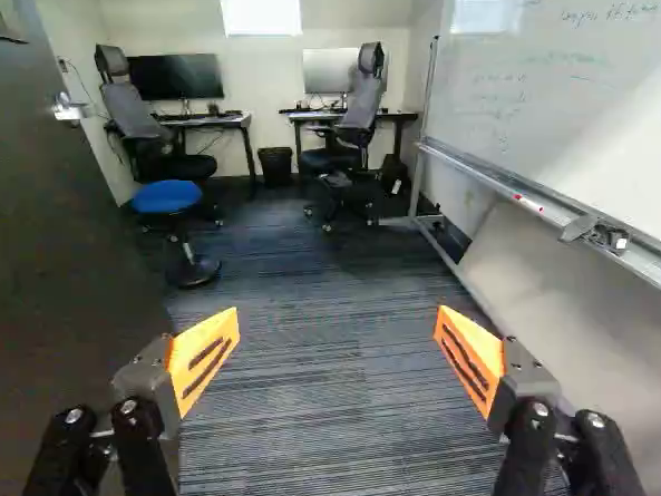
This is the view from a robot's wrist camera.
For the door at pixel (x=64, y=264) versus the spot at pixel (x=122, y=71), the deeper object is the spot at pixel (x=122, y=71).
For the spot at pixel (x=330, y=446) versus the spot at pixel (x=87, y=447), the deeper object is the spot at pixel (x=330, y=446).
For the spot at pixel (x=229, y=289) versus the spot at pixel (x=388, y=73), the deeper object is the spot at pixel (x=388, y=73).
